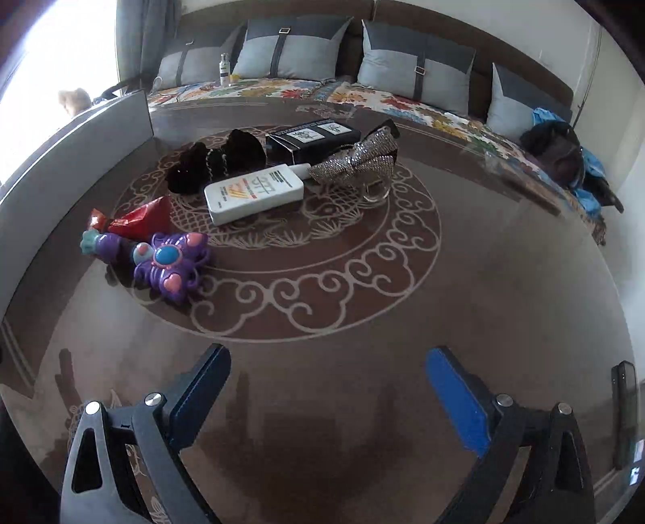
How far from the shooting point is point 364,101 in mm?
720

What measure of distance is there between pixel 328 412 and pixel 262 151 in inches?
9.47

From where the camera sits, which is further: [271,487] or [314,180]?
[314,180]

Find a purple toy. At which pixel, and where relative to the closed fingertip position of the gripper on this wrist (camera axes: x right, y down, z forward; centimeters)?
[161, 262], offset (-11.3, -4.6, 1.2)

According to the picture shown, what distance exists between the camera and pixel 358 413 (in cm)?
12.2

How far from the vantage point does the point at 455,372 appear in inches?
3.41

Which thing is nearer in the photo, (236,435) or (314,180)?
(236,435)

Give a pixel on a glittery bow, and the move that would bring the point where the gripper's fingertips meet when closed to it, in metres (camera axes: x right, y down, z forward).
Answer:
(359,161), offset (0.026, -0.133, 0.061)

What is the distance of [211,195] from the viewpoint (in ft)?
0.62

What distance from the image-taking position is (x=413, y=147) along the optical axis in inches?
13.20

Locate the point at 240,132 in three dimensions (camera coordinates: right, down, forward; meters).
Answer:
(-0.091, -0.153, 0.219)

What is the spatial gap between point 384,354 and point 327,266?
74 mm

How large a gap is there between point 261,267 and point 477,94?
1423mm

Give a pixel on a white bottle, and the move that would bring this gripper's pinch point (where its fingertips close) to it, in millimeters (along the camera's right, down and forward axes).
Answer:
(254, 194), offset (-63, -107, 68)

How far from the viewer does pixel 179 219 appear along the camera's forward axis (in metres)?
0.20

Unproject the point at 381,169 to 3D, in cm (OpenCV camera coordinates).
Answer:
(4.6, -9.0, 19.1)

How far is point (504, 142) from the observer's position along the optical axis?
0.79 metres

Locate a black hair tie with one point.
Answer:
[218, 161]

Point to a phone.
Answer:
(625, 411)

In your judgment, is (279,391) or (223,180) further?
(223,180)

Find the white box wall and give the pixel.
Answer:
[81,141]

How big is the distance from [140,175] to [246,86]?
875 mm

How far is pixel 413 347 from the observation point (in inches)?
5.84
